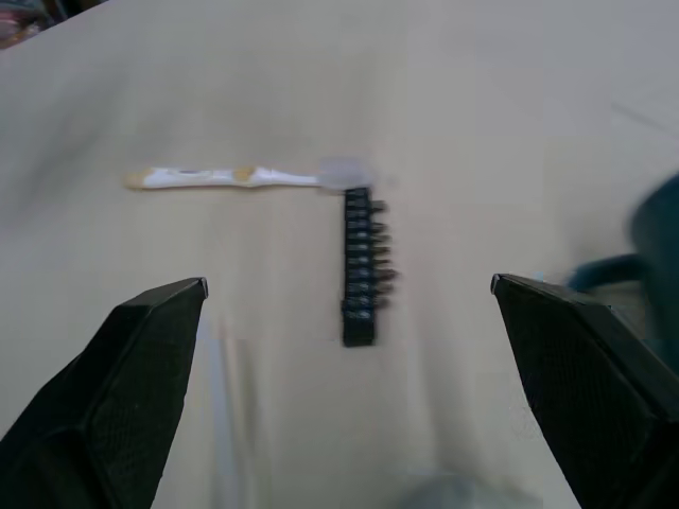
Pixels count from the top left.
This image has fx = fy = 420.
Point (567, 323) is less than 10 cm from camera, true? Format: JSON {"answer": true}
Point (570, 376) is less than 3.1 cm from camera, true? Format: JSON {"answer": false}
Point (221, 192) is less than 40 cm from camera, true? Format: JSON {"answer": true}
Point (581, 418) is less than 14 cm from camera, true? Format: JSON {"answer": true}
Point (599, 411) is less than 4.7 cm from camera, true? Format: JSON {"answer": false}
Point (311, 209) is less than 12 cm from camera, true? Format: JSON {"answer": false}
